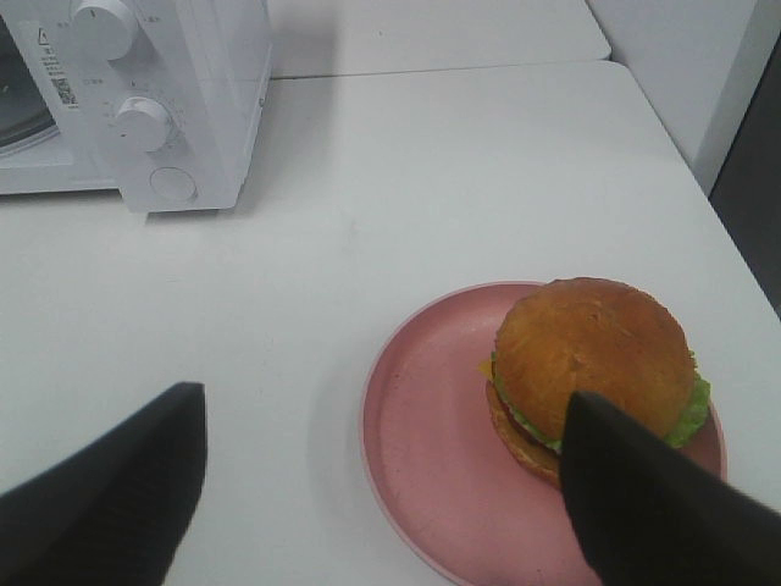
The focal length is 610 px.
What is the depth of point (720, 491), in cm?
8.6
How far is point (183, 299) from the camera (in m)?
0.478
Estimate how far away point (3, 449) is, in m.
0.397
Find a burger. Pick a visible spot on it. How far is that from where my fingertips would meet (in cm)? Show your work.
Where the fingertips would meet: at (391, 429), depth ≈ 12.0 cm
Burger: at (592, 372), depth ≈ 30.1 cm
Ahead = object depth - fingertip depth = 30.1 - 12.0 = 18.1 cm
Right of the fingertips ≈ 9.9 cm
Down from the fingertips ≈ 1.9 cm
Distance = sqrt(ahead^2 + right^2 + down^2) = sqrt(18.1^2 + 9.9^2 + 1.9^2) = 20.7 cm
